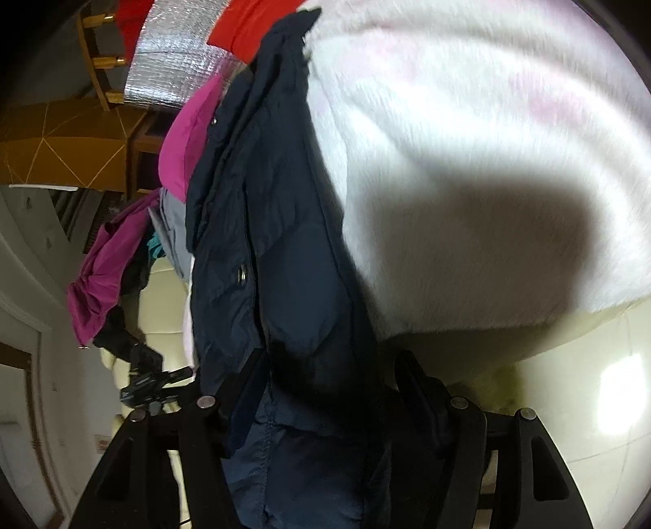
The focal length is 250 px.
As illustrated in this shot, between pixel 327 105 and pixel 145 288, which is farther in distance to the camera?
pixel 145 288

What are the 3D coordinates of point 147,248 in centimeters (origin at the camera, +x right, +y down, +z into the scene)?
(-70.2, -14.5, 77.4)

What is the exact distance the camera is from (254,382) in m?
0.10

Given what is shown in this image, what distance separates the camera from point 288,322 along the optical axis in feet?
0.39

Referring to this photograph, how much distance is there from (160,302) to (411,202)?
93.5 centimetres

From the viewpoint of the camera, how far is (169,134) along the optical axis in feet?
1.80

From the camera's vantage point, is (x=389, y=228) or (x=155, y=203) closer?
(x=389, y=228)

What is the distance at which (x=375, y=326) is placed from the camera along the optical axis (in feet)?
0.36

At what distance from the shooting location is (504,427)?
0.06m

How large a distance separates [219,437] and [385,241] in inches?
3.64

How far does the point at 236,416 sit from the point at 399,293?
0.08m

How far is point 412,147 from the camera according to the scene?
75mm

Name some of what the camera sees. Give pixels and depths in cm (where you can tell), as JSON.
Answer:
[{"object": "navy jacket", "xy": [285, 244]}, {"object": "white blanket", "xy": [468, 163], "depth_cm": 6.4}]

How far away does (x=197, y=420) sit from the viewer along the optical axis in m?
0.06

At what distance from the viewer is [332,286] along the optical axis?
0.11 m

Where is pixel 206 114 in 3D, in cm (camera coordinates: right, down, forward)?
(-34.4, -48.2, 51.6)

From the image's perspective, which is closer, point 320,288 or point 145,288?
point 320,288

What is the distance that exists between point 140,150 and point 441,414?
1.27 m
